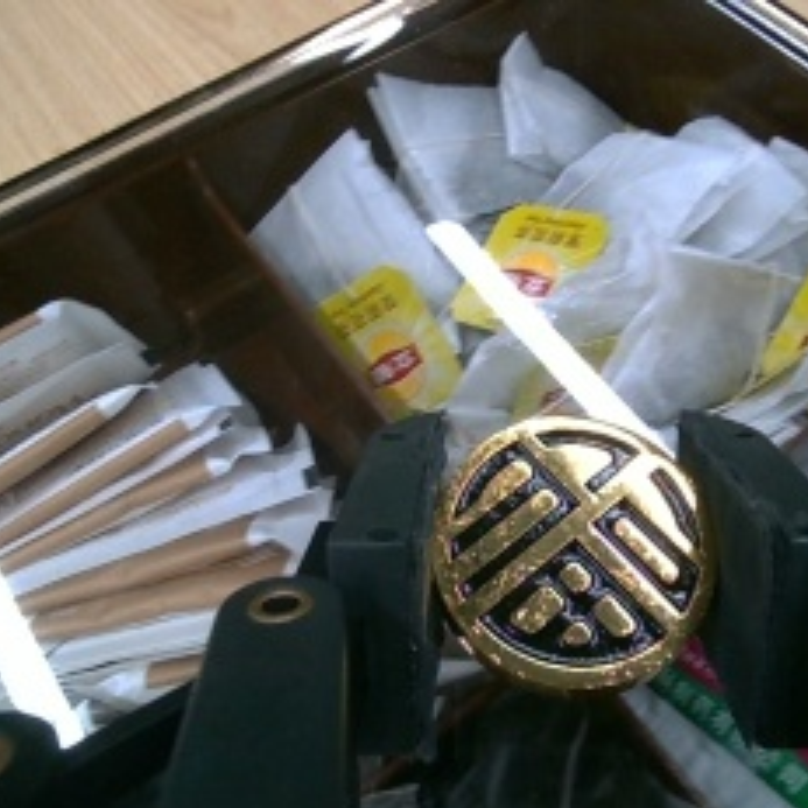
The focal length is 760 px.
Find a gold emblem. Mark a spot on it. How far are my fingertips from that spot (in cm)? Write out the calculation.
Where the fingertips would meet: at (555, 463), depth ≈ 11.2 cm
Gold emblem: at (564, 543), depth ≈ 8.0 cm
Forward = object depth - fingertip depth = 8.0 - 11.2 = -3.2 cm
Right of the fingertips ≈ -0.1 cm
Down from the fingertips ≈ 0.7 cm
Total distance = √(forward² + right² + down²) = √((-3.2)² + (-0.1)² + 0.7²) = 3.3 cm
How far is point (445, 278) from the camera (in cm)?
16.6
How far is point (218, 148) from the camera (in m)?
0.17
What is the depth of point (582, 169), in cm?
17.7
